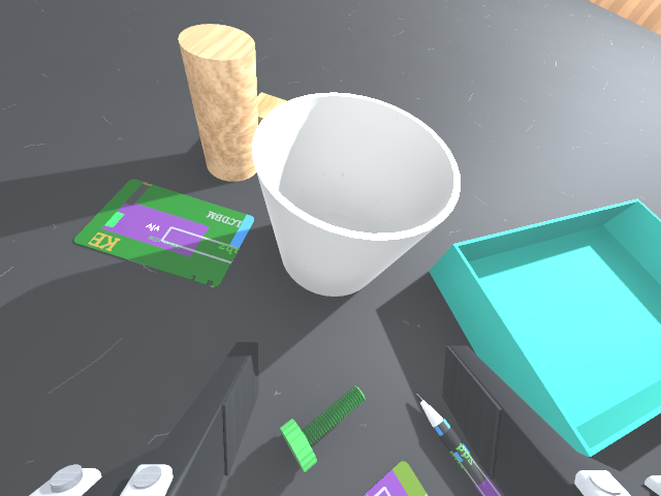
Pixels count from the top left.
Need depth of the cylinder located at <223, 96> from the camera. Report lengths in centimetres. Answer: 16.3
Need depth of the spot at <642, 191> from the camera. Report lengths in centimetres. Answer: 29.0
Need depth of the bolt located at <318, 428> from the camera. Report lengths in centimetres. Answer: 13.1
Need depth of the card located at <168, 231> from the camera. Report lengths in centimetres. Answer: 18.3
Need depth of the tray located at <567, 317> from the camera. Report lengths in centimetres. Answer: 19.4
